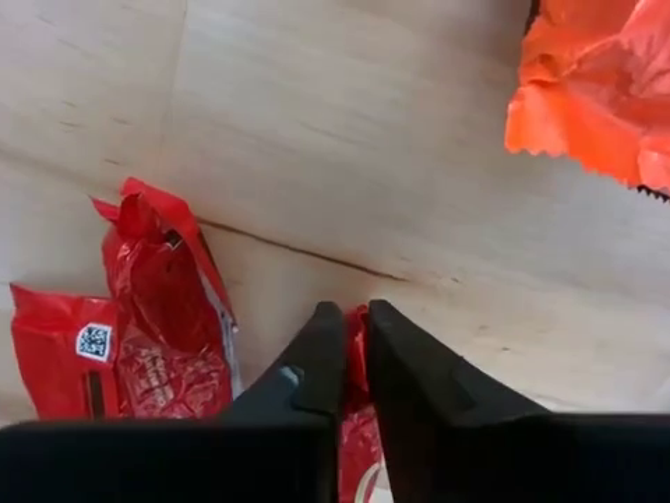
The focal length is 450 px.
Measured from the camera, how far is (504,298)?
11.8 centimetres

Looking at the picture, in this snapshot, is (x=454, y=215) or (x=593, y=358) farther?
(x=593, y=358)

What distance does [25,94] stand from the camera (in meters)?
0.086

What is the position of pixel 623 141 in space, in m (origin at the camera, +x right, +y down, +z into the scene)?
(0.048, -0.018, 0.076)

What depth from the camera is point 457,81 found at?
0.088 metres

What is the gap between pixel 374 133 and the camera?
9.3cm

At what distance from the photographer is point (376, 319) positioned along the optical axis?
98mm

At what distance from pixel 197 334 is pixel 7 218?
0.051 m

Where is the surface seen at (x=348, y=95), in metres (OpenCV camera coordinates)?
(0.003, -0.030, 0.089)

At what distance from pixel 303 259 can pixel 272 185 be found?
2.0 centimetres

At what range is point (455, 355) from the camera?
0.080 meters

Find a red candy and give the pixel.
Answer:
(353,421)

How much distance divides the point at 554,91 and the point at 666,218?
0.189 feet

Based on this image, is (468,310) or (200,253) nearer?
(200,253)

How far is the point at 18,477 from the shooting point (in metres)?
0.036

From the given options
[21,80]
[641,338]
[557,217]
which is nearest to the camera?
[21,80]

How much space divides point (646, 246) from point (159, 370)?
11.9cm

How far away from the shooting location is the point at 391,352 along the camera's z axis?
0.083 metres
